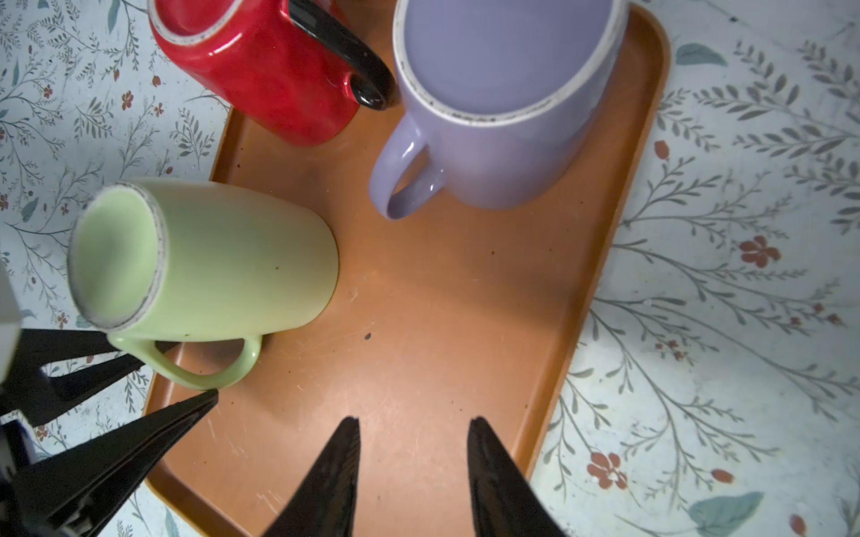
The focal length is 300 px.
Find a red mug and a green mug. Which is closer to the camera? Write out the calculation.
Red mug: at (276, 54), depth ≈ 14.8 cm
Green mug: at (198, 262), depth ≈ 12.4 cm
Comparison: 12.4 < 14.8
Closer to the camera: green mug
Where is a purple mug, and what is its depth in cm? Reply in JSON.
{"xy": [503, 66], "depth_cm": 9.9}
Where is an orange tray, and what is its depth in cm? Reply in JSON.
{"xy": [440, 340], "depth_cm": 18.3}
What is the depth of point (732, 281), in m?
0.148
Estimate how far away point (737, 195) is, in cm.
14.9
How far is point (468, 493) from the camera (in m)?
0.174
